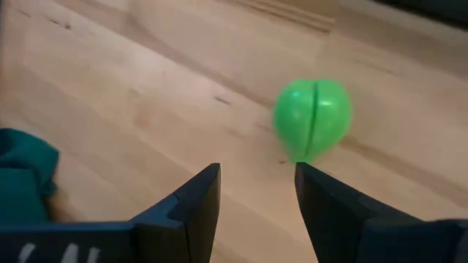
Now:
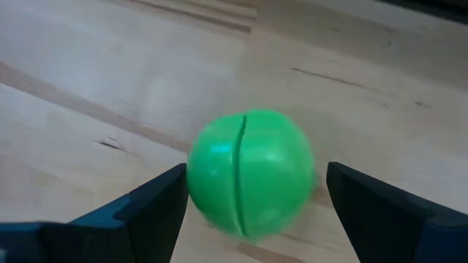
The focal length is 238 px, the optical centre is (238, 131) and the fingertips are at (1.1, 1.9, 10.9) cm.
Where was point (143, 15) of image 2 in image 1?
[255, 16]
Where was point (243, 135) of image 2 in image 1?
[319, 91]
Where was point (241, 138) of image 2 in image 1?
[317, 93]
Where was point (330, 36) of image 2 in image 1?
[386, 41]
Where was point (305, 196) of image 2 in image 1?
[337, 139]
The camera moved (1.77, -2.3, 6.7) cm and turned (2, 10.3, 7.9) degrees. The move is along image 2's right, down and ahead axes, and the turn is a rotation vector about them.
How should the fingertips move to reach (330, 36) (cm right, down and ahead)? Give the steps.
Same point in image 1: (386, 41)
Lens distortion: small, but the point shifts too little to triangulate reliably
Depth by eye ≈ 10.6 cm
Right of the camera = (x - centre x) * depth / focal length = (330 - 238) * 10.6 / 238 = 4.1 cm
Down from the camera = (y - centre y) * depth / focal length = (36 - 131) * 10.6 / 238 = -4.2 cm
From the fingertips = (right, down, depth) - fingertips = (4.1, -4.2, 10.6) - (1.1, 1.9, 10.9) = (3.0, -6.1, -0.3) cm
Between the fingers? no
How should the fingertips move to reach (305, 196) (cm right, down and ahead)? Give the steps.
Same point in image 1: (337, 139)
Lens distortion: small
Corrected for the turn = (337, 139) rotated by (-2, -10.3, -7.9) degrees = (291, 137)
Shift in y = 137 - 196 = -59 px
Pixels from centre = 137 - 131 = 6 px
Depth = (focal length * move down - pixels from centre * move ahead) / shift = (238 * (-2.3) - 6 * 6.7) / (-59) = (-547.4 - 40.2) / (-59) = -587.6 / (-59) = 10.0 cm
Right of the camera = (x - centre x) * depth / focal length = (305 - 238) * 10.0 / 238 = 2.8 cm
Down from the camera = (y - centre y) * depth / focal length = (196 - 131) * 10.0 / 238 = 2.7 cm
From the fingertips = (right, down, depth) - fingertips = (2.8, 2.7, 10.0) - (1.1, 1.9, 10.9) = (1.7, 0.8, -0.9) cm
Between the fingers? yes
